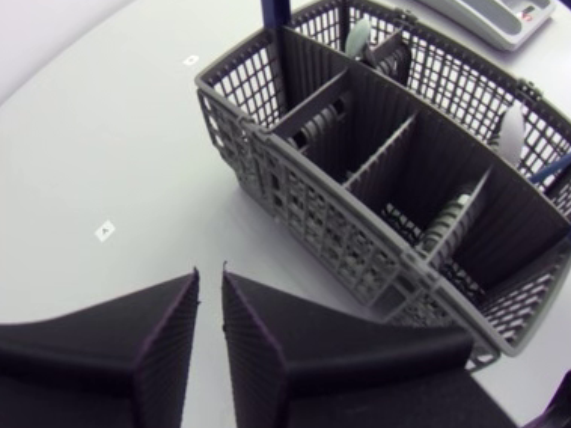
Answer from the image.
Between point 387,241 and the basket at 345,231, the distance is 0.029 meters.
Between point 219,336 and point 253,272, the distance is 0.055 meters.
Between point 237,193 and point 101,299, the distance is 0.146 meters.
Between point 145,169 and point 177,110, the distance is 0.078 meters.
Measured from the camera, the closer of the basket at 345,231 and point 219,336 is the basket at 345,231.
